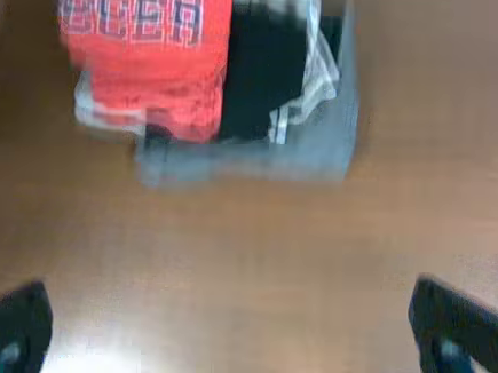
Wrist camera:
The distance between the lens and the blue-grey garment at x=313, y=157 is forty-four centimetres.
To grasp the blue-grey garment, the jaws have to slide right.
